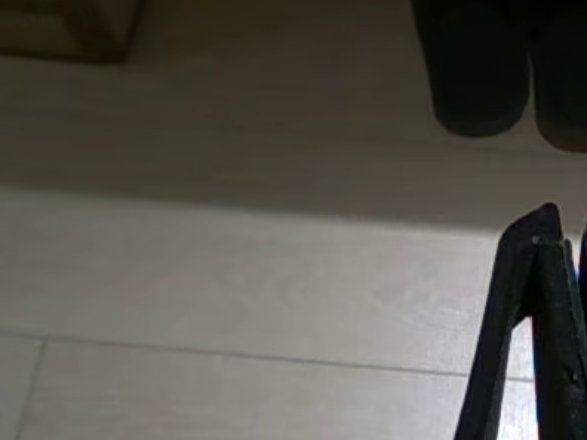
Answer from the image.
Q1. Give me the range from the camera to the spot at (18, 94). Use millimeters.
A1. 858 millimeters, roughly.

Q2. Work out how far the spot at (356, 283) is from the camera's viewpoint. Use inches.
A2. The camera is 28.9 inches from the spot at (356, 283).

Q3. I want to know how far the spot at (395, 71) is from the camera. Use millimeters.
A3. Depth: 813 millimeters.

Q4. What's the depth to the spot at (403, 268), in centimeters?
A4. Close to 73.3 centimeters.

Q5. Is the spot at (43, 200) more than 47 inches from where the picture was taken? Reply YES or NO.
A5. NO

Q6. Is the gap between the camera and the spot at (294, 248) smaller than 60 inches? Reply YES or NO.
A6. YES

